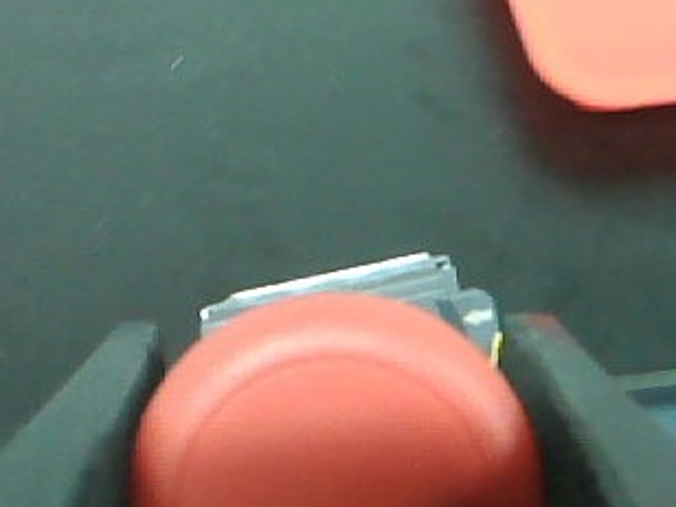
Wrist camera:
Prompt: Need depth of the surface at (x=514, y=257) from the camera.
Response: That's 18.3 in.

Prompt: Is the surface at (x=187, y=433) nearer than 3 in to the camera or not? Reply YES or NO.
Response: NO.

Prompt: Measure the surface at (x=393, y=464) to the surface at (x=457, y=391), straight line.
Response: It's about 0.4 in.

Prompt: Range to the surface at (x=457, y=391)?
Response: Roughly 4.1 in from the viewpoint.

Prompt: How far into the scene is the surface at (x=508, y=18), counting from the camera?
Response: 21.6 in, roughly.

